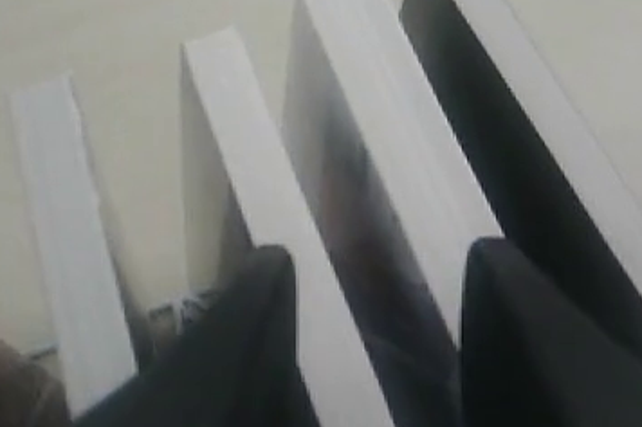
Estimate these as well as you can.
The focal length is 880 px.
Along where the gripper points, the separation between its tips and the blue book at pixel <258, 159> is 6 cm.
In the photo, the blue book at pixel <258, 159> is found to the left of the gripper.
